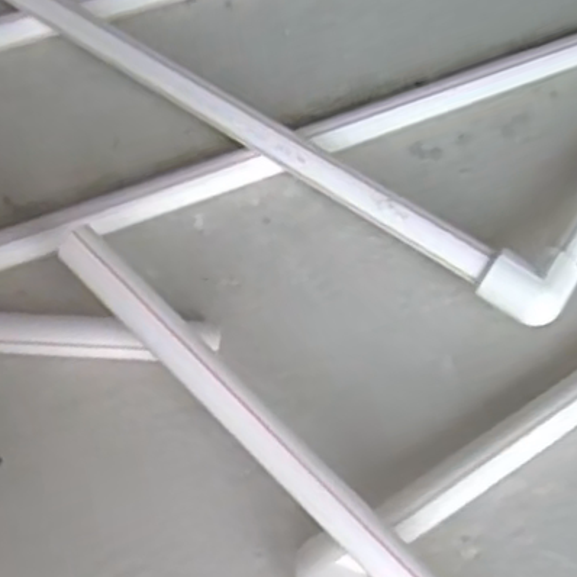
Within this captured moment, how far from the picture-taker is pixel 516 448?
552 mm

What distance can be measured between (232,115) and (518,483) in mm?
299

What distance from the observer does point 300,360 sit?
59.9 centimetres

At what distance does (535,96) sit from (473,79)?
5.8 cm

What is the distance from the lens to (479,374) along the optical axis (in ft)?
1.965

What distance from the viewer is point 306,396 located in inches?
23.18

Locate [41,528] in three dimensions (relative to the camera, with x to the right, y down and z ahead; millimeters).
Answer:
(-142, 137, 532)

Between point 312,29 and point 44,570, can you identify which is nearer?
point 44,570

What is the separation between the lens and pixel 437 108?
26.84 inches

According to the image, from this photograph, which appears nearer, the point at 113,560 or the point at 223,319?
the point at 113,560

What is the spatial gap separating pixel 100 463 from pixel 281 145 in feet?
0.774

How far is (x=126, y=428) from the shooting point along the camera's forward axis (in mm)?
561

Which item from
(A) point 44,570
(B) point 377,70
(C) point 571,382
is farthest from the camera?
(B) point 377,70

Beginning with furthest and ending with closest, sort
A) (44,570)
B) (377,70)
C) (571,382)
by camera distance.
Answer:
(377,70) > (571,382) > (44,570)

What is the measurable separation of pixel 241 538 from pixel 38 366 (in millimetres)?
164

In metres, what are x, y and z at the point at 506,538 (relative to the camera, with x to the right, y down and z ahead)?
(0.126, 0.144, 0.555)

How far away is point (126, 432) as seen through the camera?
1.839 feet

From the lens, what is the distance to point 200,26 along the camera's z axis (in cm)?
72.4

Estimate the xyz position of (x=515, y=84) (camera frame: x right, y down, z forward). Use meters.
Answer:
(0.176, -0.159, 0.706)

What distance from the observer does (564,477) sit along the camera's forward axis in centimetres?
57.4

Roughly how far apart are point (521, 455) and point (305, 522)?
132 millimetres

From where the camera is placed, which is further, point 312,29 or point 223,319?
point 312,29

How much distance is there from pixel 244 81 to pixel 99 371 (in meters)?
0.266
